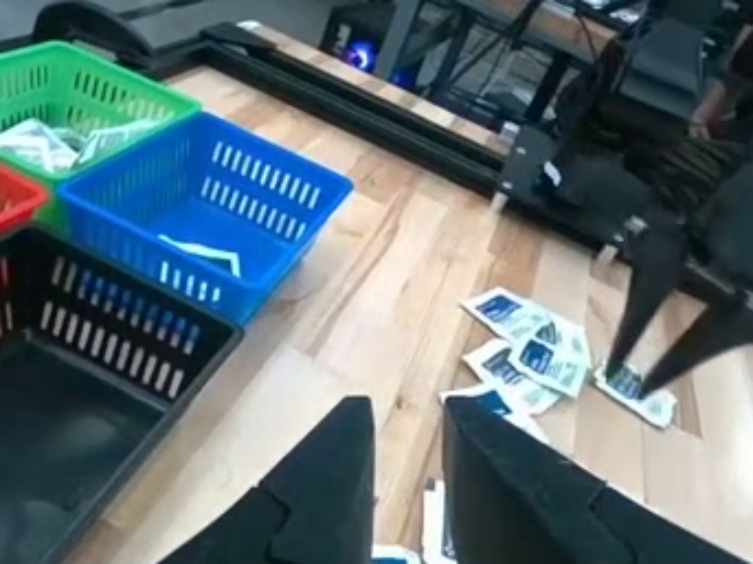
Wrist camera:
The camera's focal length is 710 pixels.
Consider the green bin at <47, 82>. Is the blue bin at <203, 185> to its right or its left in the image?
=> right
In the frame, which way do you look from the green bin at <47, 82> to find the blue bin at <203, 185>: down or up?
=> down
